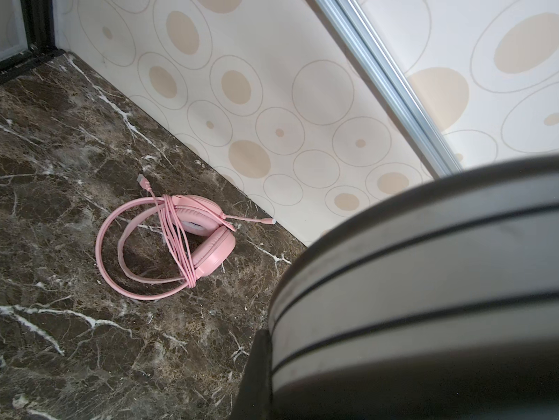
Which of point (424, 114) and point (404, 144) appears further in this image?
point (404, 144)

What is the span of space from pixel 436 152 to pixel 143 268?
536mm

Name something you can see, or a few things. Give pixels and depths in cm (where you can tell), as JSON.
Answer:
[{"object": "back wall", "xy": [270, 109], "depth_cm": 44.4}, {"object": "pink headset", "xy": [212, 250], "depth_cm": 42.3}, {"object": "silver headband", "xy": [451, 272]}]

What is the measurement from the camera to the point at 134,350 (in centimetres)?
38.5

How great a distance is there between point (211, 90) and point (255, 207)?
292 mm

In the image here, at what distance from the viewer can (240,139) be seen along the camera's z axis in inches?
20.28

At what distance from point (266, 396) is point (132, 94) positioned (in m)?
0.608

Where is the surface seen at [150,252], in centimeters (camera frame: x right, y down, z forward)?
(-24.7, 7.6, 44.5)

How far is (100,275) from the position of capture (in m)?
0.385

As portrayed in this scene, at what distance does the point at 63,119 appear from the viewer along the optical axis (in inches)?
16.45

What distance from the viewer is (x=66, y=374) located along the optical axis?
0.329 metres

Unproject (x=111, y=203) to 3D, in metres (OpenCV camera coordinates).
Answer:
(-0.310, -0.012, 0.426)

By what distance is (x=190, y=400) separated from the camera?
41.5 centimetres

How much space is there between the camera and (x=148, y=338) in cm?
40.2

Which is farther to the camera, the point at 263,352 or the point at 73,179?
the point at 73,179

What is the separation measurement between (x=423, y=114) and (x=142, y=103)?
0.547 m

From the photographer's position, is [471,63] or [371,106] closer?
[471,63]

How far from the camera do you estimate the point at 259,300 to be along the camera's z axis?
1.860 ft
